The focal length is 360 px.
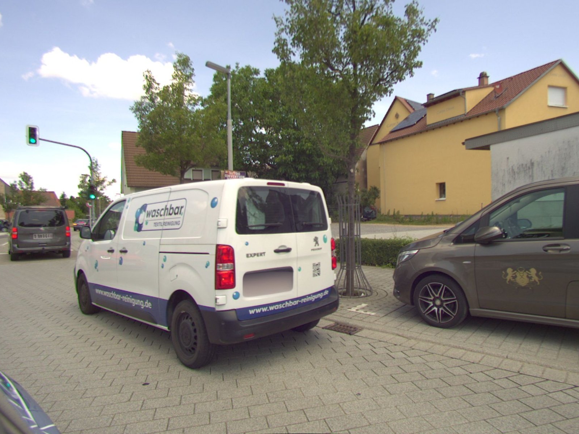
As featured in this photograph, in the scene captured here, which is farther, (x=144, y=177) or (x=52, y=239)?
(x=144, y=177)

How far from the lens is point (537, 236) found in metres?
3.94

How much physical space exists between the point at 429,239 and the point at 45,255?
13486mm

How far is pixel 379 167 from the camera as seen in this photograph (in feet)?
125

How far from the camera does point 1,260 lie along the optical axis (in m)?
14.3

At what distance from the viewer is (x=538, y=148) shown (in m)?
7.75

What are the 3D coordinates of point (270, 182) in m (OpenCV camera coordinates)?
(-0.16, -0.29, 3.07)

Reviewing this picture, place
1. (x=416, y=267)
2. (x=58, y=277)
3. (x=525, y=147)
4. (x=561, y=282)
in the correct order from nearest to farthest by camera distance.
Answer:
1. (x=561, y=282)
2. (x=416, y=267)
3. (x=525, y=147)
4. (x=58, y=277)

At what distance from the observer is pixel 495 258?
415 cm

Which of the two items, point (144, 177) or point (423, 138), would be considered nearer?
point (423, 138)

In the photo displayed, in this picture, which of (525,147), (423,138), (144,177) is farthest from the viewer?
(144,177)

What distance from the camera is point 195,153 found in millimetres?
10868

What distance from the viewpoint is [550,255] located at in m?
3.81

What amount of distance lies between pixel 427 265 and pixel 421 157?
23929 mm

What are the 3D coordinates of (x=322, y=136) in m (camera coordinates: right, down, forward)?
(0.61, -1.44, 6.60)

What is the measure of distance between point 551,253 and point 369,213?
1985mm

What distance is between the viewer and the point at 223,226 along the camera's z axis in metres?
3.32

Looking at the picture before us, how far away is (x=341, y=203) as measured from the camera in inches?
165

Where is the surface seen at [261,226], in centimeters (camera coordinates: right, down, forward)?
(-23, 7, 298)

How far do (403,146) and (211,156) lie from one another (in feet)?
67.6

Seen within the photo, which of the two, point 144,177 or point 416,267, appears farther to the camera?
point 144,177

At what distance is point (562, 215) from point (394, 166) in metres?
26.7

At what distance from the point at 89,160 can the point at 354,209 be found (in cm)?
2206
